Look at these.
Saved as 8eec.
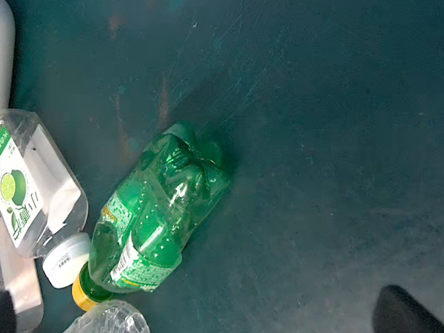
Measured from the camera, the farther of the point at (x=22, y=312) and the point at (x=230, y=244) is the point at (x=22, y=312).
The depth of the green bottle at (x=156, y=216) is 234 millimetres.
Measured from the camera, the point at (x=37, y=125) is 341 millimetres away.
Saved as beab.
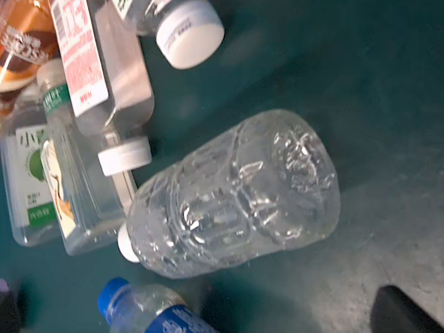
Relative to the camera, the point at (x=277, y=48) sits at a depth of 208 millimetres.
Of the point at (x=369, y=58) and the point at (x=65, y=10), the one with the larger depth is the point at (x=65, y=10).
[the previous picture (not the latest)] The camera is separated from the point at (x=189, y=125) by 274 millimetres.
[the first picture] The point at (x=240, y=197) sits 257 millimetres from the camera.
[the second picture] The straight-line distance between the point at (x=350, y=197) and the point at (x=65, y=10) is 237 millimetres.
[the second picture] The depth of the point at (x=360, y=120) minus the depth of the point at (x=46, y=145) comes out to -117 millimetres.
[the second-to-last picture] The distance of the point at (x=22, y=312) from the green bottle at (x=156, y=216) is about 194 millimetres.
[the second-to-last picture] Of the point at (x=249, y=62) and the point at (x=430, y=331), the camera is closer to the point at (x=430, y=331).
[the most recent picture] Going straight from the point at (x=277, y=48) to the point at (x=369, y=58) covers 51 millimetres.
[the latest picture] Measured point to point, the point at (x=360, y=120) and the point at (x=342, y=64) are 27 millimetres apart.
